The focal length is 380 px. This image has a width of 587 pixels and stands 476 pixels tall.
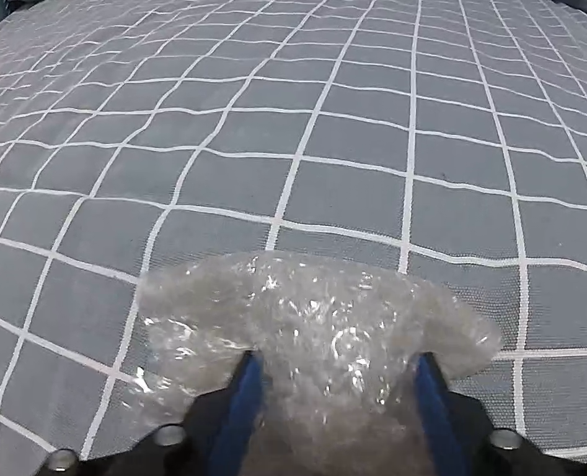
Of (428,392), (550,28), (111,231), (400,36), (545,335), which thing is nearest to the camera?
(428,392)

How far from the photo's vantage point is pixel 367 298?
0.11 metres

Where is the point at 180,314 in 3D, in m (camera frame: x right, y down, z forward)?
(-0.038, 0.025, 0.122)

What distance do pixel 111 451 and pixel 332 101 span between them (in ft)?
0.64

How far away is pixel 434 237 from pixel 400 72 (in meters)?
0.14

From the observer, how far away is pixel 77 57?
0.31 metres

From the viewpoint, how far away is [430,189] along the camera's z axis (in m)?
0.15

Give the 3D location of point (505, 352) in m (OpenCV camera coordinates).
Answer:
(0.070, 0.037, 0.108)

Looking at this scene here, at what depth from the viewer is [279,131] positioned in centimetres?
18.6

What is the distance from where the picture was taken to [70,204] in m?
0.17

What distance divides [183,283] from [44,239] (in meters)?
0.09

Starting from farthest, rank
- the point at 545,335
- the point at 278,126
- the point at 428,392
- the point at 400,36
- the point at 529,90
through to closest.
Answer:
the point at 400,36, the point at 529,90, the point at 278,126, the point at 545,335, the point at 428,392

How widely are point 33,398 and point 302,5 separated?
15.22 inches

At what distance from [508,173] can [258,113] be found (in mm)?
132

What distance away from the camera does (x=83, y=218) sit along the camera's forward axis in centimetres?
16.0

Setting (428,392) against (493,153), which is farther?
(493,153)

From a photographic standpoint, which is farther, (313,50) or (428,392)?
(313,50)

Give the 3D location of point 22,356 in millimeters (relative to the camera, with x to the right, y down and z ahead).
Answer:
(-112, 44, 121)

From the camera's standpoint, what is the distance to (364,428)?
0.09 meters

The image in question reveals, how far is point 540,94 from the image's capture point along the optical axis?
0.22 metres

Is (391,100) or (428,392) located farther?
(391,100)

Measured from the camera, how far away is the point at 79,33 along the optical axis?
377 millimetres

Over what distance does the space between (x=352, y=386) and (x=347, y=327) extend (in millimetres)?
17
